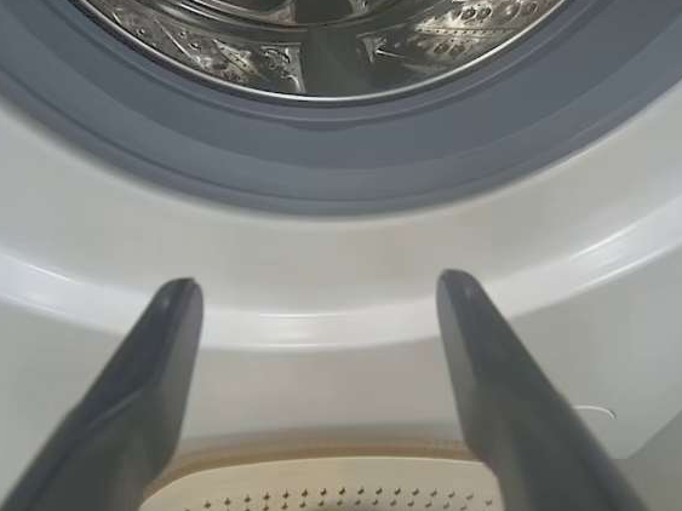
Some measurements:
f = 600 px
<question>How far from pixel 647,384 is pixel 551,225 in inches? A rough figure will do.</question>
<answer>7 in</answer>
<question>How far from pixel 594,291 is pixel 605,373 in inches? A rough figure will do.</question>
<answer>4 in</answer>
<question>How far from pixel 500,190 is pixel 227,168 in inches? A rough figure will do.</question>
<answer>5 in</answer>
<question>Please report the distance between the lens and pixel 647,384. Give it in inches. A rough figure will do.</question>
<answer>16 in</answer>
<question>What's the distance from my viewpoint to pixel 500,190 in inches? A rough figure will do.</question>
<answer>11 in</answer>
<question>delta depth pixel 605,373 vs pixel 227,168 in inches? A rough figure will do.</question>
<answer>6 in</answer>
